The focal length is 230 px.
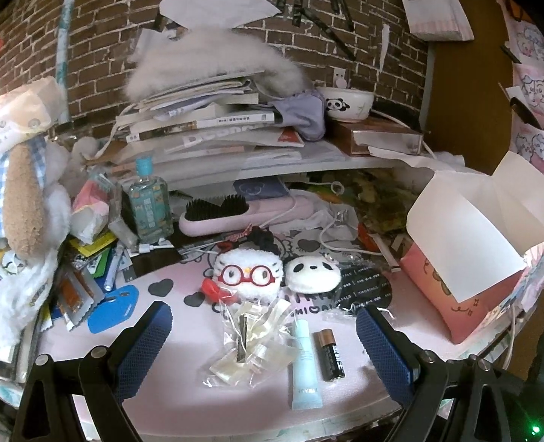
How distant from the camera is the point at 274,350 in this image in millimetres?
178

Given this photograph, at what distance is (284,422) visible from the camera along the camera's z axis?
4.83 inches

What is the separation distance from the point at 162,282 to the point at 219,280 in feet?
0.25

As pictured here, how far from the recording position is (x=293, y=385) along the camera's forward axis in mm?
146

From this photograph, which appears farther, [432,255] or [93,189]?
[93,189]

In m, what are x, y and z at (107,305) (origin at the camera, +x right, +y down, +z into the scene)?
(-0.172, 0.085, 0.186)

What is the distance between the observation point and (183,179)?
0.31 m

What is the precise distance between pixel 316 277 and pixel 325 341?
0.07m

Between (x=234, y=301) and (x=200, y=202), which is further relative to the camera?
(x=200, y=202)

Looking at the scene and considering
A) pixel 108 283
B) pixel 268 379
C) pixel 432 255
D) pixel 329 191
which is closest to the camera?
pixel 268 379

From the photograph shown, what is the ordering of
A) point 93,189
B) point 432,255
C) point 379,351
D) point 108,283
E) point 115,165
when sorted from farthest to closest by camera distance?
point 115,165, point 93,189, point 108,283, point 432,255, point 379,351

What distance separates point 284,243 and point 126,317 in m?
0.21

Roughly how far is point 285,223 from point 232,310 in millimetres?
153

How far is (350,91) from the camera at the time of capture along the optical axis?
0.33m

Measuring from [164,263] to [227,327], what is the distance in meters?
0.12

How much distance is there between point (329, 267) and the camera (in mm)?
231

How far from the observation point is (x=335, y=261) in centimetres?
24.3

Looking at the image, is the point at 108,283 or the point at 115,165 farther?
the point at 115,165

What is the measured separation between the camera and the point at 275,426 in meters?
0.12

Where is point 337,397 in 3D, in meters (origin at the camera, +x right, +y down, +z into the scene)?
(0.055, 0.139, 0.140)

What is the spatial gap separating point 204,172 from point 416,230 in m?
0.28

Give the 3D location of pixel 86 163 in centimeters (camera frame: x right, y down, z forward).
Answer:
(-34.4, -11.8, 32.4)

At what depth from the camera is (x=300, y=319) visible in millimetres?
191
